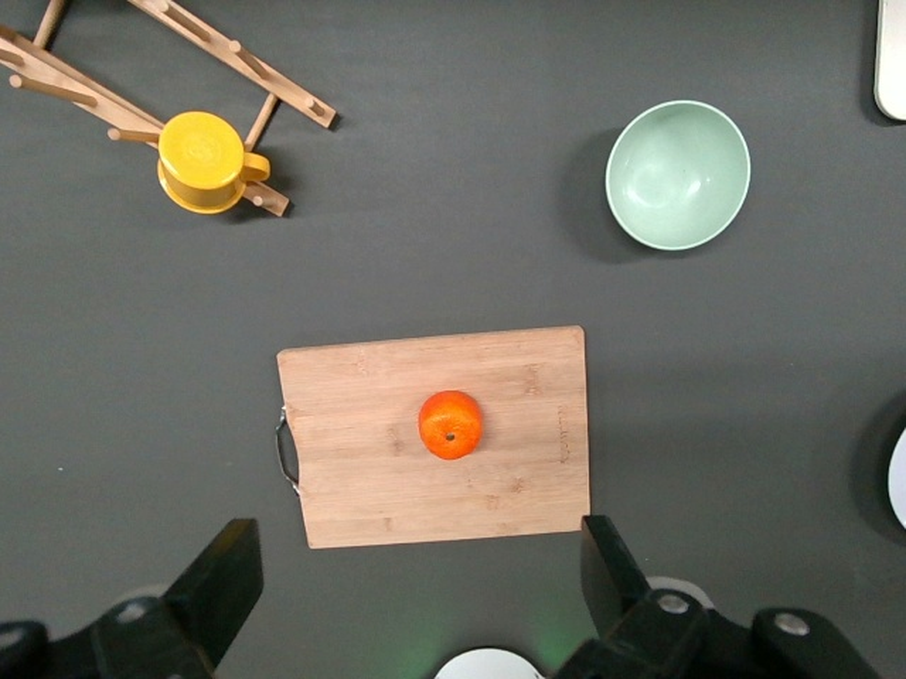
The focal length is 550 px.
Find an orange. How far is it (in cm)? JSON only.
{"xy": [450, 413], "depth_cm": 54.8}
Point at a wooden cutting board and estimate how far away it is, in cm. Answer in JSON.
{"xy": [373, 488], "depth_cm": 62.5}
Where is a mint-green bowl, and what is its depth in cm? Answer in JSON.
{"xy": [677, 166], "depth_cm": 54.4}
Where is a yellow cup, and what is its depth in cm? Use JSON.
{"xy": [205, 169], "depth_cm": 46.0}
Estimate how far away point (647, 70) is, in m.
0.537
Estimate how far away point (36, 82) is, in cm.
42.5
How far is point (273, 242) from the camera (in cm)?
57.6
